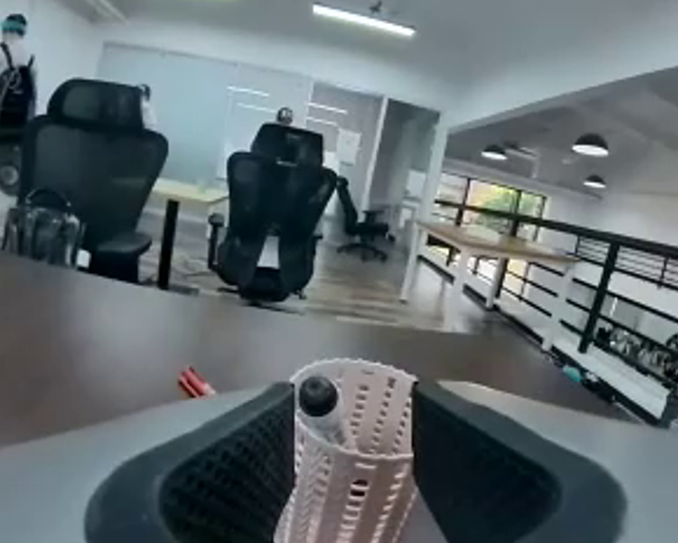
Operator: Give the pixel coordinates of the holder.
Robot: (351, 469)
